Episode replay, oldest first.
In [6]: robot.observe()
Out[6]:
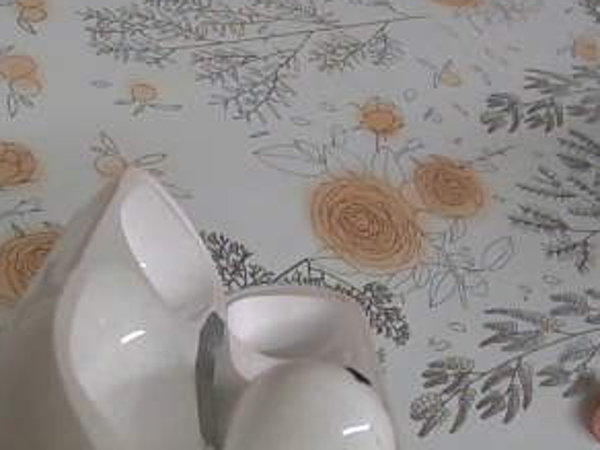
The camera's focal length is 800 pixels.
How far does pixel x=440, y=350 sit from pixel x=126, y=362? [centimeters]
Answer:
19.0
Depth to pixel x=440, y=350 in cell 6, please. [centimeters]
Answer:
24.8
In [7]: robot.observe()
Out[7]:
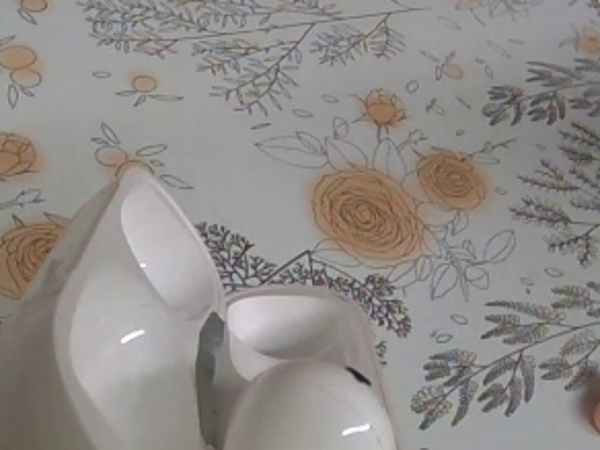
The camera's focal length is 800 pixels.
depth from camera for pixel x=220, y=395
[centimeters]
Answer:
8.2
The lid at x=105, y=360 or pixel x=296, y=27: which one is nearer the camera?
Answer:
lid at x=105, y=360
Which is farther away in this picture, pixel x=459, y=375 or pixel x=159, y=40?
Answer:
pixel x=159, y=40
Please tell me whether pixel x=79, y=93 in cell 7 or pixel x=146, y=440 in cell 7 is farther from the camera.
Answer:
pixel x=79, y=93 in cell 7
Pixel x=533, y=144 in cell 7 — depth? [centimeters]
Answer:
32.2
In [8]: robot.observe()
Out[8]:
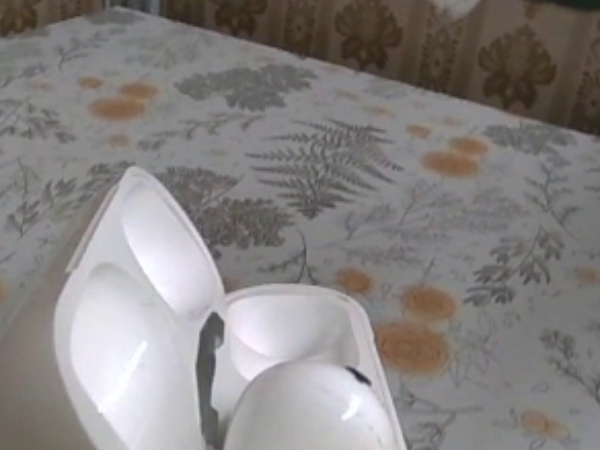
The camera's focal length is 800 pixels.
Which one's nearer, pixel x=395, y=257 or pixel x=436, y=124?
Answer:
pixel x=395, y=257
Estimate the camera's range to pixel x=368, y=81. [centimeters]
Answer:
69.3
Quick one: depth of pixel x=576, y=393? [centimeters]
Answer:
35.4
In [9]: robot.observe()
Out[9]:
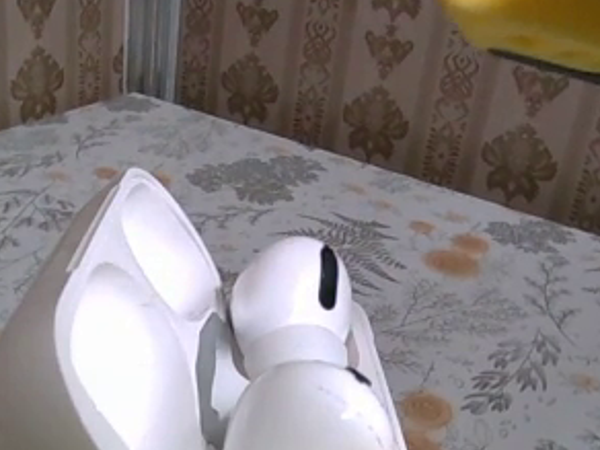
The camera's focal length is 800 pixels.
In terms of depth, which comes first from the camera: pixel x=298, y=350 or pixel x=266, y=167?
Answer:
pixel x=298, y=350
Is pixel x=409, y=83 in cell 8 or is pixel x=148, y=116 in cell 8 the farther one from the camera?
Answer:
pixel x=409, y=83 in cell 8
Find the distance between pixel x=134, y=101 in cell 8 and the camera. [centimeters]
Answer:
59.1
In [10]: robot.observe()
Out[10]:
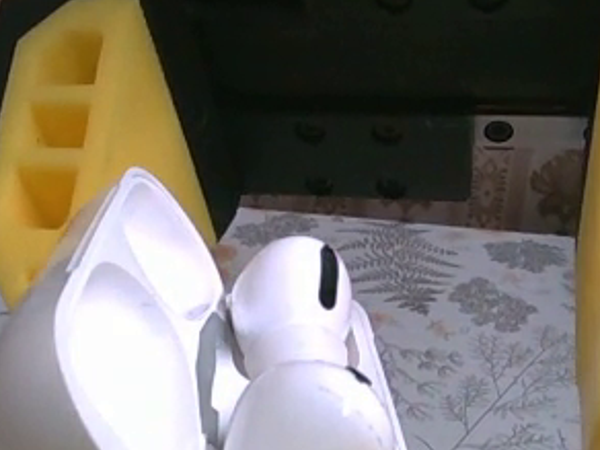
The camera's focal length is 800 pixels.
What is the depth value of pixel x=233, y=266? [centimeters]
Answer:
59.7
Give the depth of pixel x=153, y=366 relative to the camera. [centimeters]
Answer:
7.3
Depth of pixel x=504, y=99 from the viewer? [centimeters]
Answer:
15.5
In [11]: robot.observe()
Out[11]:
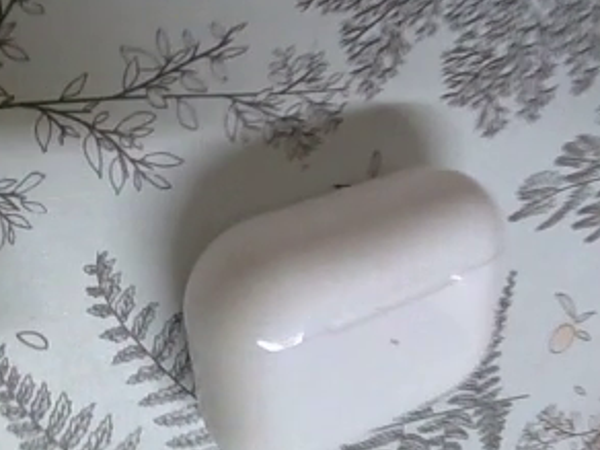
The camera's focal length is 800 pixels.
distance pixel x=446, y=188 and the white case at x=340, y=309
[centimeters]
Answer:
2.9
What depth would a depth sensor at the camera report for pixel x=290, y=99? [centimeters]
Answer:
13.1
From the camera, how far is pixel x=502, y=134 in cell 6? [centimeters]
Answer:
32.5
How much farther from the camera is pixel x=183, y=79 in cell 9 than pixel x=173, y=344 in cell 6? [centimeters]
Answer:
79.2
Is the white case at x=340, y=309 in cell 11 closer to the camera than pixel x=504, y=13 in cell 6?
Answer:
Yes.
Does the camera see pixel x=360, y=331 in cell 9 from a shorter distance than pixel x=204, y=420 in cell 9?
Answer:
No.
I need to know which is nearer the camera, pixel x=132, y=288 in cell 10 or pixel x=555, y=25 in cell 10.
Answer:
pixel x=132, y=288 in cell 10
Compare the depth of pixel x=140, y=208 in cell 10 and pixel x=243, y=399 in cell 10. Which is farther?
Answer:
pixel x=140, y=208 in cell 10
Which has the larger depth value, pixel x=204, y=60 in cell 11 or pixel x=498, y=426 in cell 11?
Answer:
pixel x=498, y=426 in cell 11
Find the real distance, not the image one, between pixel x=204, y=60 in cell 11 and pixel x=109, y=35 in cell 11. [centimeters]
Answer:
1.5
